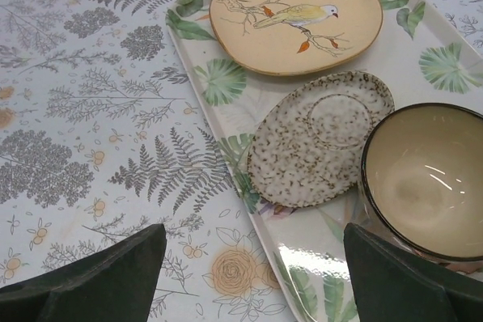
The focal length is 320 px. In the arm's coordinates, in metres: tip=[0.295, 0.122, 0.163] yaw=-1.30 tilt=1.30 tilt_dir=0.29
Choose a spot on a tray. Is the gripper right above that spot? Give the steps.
Tray: at (419, 54)
Where the gripper would land: (265, 281)
Offset right in the picture ≈ 0.182 m
Offset up in the picture ≈ 0.257 m
Picture right, in the arm's axes = (cos(yaw), sin(yaw)) = (cos(-1.30), sin(-1.30)) = (0.267, -0.964)
Picture up, in the arm's axes = (-sin(yaw), cos(yaw)) = (0.964, 0.267)
Move = offset right * picture right + offset up * picture up = 0.182 * (0.267, -0.964) + 0.257 * (0.964, 0.267) = (0.296, -0.107) m
Target = tip + move = (0.295, 0.122) + (0.296, -0.107) = (0.591, 0.015) m
Length of the move = sqrt(0.296^2 + (-0.107)^2) = 0.315 m
Lined up (within 0.02 m)? 0.315 >= 0.02, so no
